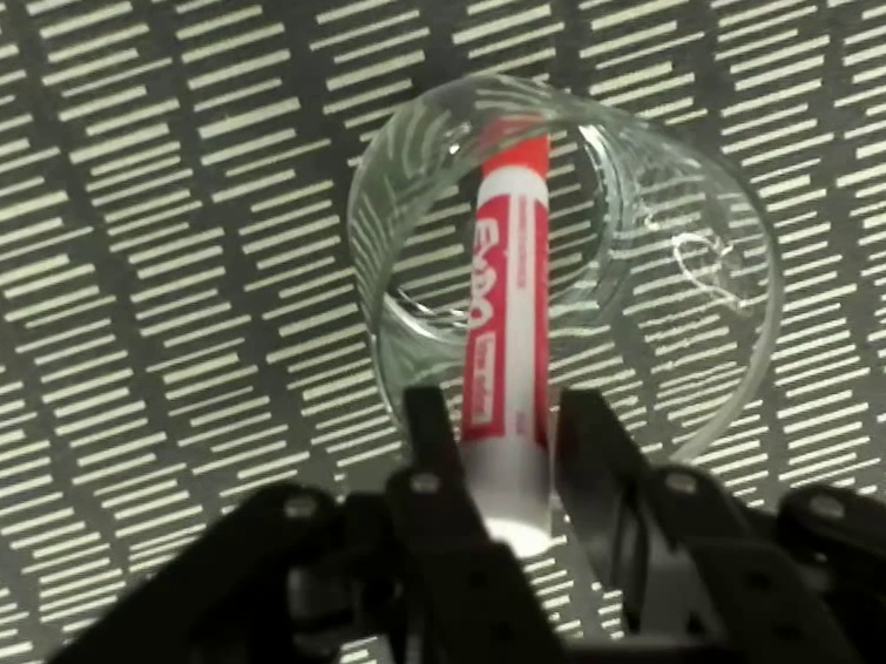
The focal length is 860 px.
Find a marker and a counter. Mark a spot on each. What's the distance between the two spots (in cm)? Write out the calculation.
Marker: at (509, 313), depth ≈ 18.1 cm
Counter: at (58, 279), depth ≈ 24.0 cm
Difference across the image ≈ 11.5 cm
Depth difference = 24.0 - 18.1 = 5.9 cm
Distance = √(difference across the image² + depth difference²) = √(11.5² + 5.9²) = 12.9 cm
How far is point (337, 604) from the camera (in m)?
0.10
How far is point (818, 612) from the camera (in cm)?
9.2
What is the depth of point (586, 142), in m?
0.24
